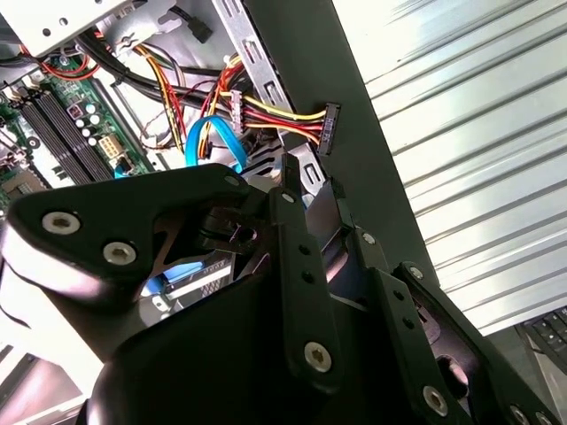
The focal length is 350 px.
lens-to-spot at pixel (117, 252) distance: 7 cm
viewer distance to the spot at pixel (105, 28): 25 cm
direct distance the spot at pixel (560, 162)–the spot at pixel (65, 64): 50 cm
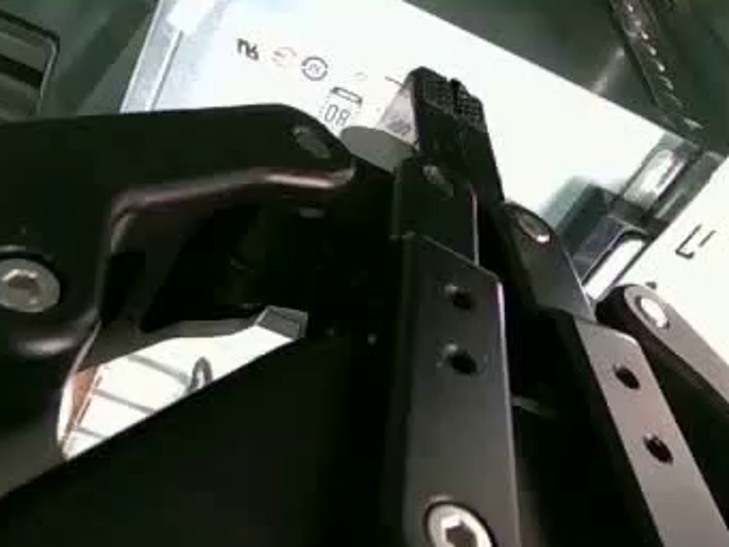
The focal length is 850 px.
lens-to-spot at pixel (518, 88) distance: 21 cm
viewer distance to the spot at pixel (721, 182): 20 cm
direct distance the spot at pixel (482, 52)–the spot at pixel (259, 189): 12 cm
